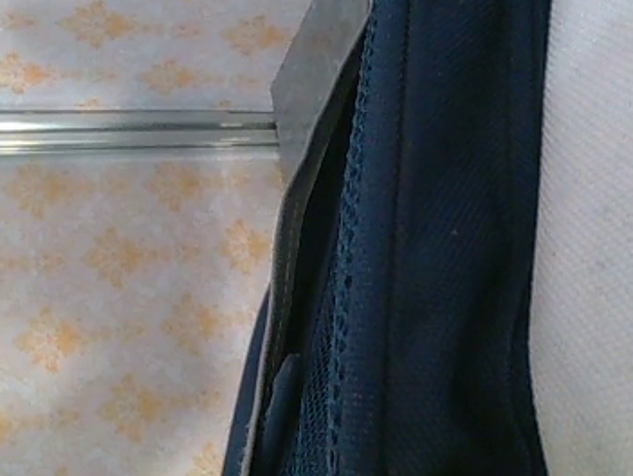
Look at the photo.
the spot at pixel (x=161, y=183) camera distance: 70.9 cm
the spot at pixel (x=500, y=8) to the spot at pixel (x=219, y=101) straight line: 62.3 cm
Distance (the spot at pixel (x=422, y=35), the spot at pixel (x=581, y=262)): 3.8 cm
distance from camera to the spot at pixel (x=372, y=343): 8.3 cm
